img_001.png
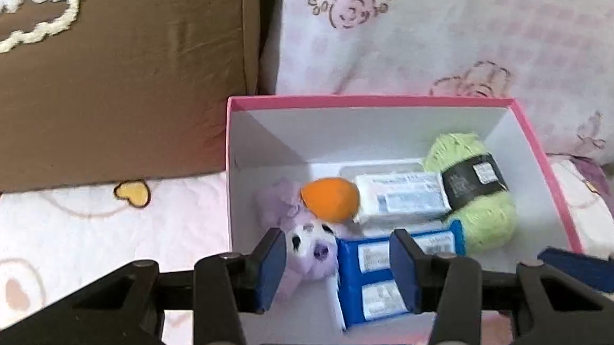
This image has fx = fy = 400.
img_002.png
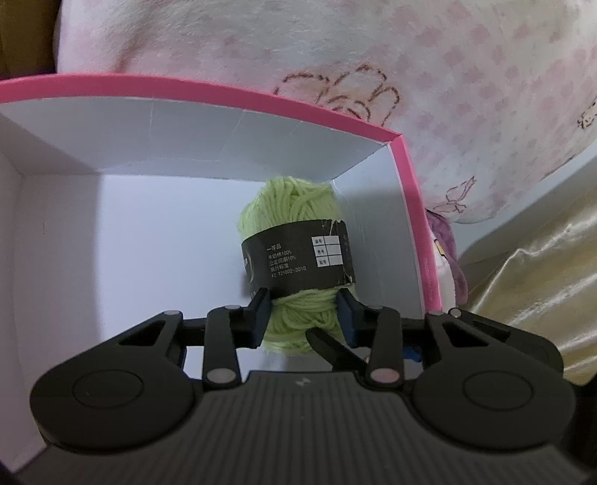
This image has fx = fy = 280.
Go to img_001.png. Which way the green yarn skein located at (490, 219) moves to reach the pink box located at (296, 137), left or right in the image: left.
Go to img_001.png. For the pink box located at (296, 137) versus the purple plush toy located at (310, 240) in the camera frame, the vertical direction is up.
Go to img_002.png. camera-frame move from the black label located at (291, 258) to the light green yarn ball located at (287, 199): 0.3 cm left, 3.1 cm up and 1.2 cm forward
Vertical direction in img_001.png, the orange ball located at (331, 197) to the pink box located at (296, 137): up.
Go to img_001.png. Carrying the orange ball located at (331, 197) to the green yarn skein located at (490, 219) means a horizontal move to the right in the frame.
